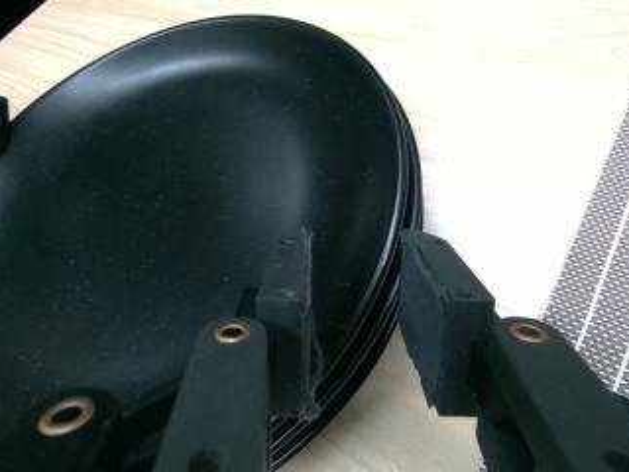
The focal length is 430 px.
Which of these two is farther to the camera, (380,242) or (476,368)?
(380,242)

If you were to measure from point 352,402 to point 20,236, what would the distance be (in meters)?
0.17

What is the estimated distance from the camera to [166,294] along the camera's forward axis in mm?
176

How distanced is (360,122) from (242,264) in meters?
0.07

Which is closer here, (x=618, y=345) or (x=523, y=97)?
(x=618, y=345)

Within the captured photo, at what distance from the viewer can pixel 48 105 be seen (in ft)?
0.71

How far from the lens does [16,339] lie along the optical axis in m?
0.18

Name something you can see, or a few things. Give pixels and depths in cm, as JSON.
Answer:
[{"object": "top plate", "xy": [150, 197], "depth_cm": 20.0}]

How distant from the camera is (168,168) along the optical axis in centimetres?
20.3

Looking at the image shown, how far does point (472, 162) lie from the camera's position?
18.3 cm

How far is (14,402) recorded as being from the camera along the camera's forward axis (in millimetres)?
166

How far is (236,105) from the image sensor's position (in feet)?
0.66

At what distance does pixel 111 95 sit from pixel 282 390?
0.20 meters

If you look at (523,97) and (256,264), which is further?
(523,97)

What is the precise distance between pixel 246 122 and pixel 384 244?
0.374ft

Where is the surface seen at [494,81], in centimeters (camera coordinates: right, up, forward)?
(8.6, 7.4, 20.2)

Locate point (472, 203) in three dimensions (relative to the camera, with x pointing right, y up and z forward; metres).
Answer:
(0.065, 0.013, 0.173)

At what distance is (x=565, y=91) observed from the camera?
0.19 meters
